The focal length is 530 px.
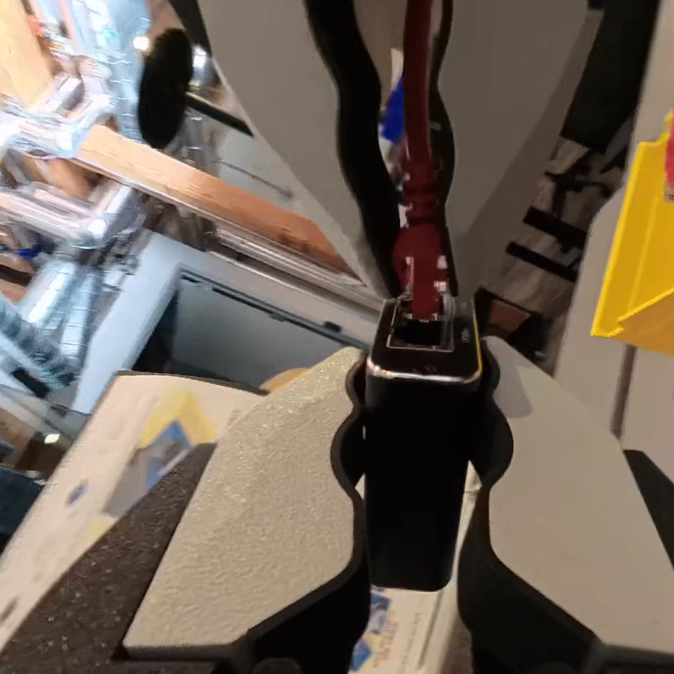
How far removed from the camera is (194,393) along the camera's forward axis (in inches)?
20.77

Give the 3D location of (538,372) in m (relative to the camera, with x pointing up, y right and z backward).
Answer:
(-0.008, 0.044, -0.109)

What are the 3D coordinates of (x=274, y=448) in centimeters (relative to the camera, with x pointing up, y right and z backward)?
(-2.0, -1.0, -9.4)

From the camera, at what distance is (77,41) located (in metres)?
2.865

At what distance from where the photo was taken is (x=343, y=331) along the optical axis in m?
4.498

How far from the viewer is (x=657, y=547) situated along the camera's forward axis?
0.217ft

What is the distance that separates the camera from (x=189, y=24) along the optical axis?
10.3cm

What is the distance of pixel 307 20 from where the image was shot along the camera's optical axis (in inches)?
3.74

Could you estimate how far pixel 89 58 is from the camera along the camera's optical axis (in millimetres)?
2957

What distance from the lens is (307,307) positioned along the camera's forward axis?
4.585 meters

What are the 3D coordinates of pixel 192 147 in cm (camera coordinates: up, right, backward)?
(129.9, -96.3, -414.4)

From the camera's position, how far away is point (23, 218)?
331.8cm
